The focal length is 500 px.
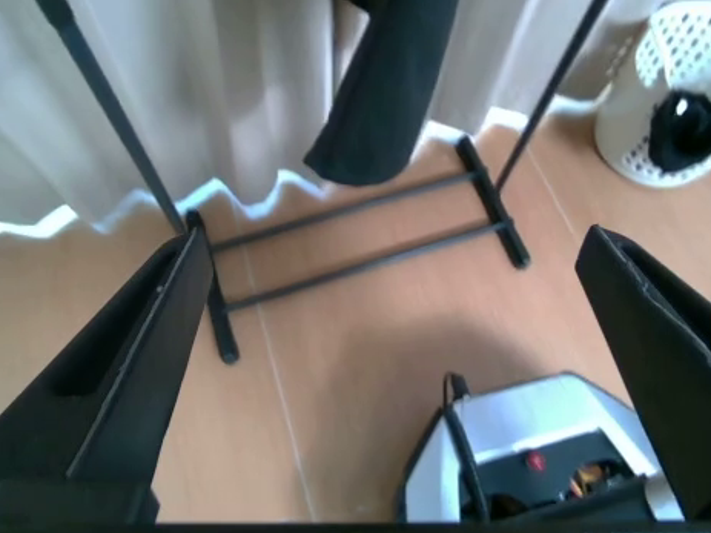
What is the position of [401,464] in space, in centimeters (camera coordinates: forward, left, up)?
(104.8, -9.6, -41.7)

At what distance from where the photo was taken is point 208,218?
50.38 inches

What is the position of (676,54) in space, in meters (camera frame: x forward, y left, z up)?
(1.331, -0.869, 0.575)

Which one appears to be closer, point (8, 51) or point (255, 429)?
point (8, 51)

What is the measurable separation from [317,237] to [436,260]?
30.7 cm

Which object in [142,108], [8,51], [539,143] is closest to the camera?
[8,51]

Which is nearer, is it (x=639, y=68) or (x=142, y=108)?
(x=142, y=108)

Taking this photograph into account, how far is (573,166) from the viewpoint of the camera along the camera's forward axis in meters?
1.391

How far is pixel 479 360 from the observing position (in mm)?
1148

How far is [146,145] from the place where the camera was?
1.050m

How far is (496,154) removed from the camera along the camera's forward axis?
139.4 centimetres

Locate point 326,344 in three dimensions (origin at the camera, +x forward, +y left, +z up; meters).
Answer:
(1.151, 0.068, -0.180)

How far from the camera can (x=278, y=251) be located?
49.18 inches

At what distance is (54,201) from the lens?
1155 millimetres

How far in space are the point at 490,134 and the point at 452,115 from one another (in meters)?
0.164

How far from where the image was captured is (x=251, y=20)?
0.888 metres

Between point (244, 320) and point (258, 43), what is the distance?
59.7 centimetres

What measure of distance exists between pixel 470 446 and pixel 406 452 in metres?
0.261

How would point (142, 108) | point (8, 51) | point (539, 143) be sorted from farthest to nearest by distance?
point (539, 143) → point (142, 108) → point (8, 51)

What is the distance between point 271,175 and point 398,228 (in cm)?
35.4

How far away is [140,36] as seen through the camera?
0.833m

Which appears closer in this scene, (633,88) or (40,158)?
(40,158)

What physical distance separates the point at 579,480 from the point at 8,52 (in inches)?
46.39
